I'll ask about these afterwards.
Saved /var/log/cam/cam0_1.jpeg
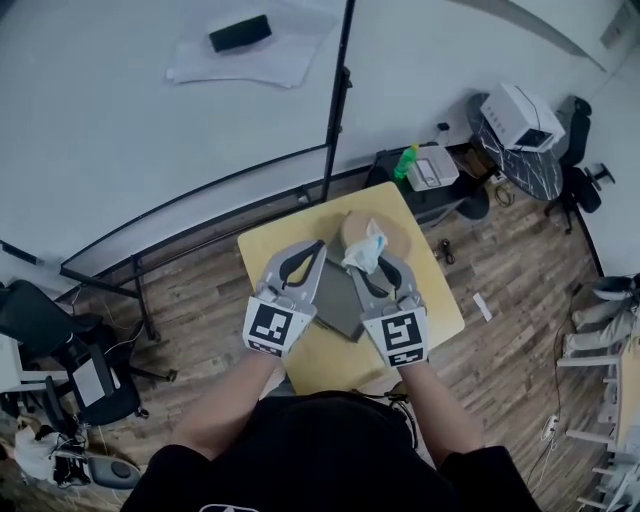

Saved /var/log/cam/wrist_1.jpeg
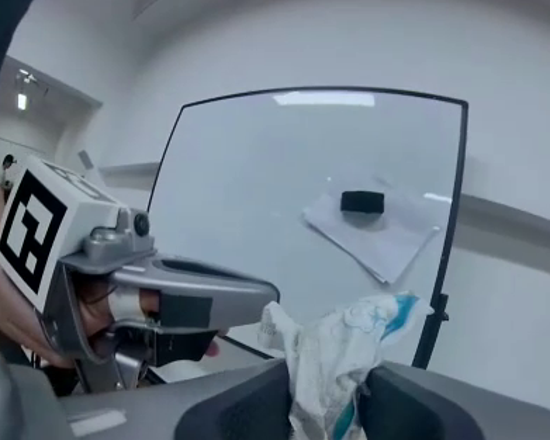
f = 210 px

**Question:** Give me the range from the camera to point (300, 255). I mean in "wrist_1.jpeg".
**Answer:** 592 mm

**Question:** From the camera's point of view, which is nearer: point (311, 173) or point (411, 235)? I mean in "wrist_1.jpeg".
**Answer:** point (411, 235)

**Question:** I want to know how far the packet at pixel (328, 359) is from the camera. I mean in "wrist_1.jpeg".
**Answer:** 80 mm

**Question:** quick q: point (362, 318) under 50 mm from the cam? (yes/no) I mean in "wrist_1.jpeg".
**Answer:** no

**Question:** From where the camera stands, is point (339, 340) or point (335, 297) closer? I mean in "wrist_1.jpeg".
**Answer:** point (339, 340)

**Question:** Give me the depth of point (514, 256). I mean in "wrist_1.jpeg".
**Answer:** 487 mm

